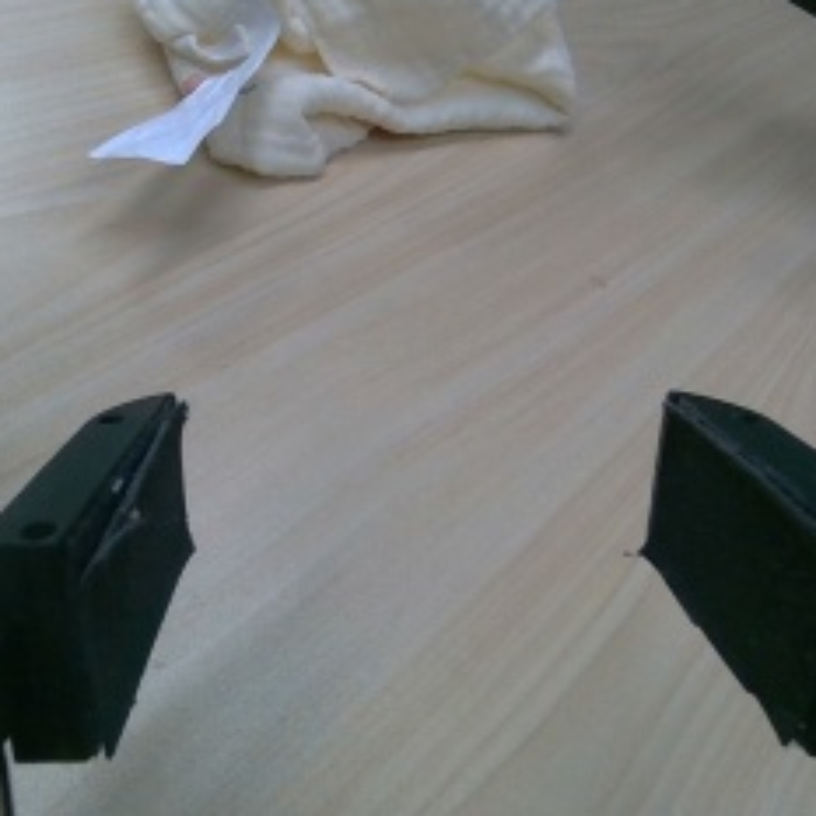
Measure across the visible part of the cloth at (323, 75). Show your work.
Actual size ≈ 15.4 cm
Opposite edges: (173, 75), (572, 75)
Apparent size = 572 - 173 = 399 px
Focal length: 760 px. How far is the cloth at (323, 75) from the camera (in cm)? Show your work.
Distance from the camera = focal length × actual size / apparent size = 760 × 15.4 / 399 = 29.3 cm
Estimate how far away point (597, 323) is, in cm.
24.2
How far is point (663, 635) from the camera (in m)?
0.179
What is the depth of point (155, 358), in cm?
19.1
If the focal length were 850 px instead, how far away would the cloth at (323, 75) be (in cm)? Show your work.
Distance from the camera = focal length × actual size / apparent size = 850 × 15.4 / 399 = 32.8 cm
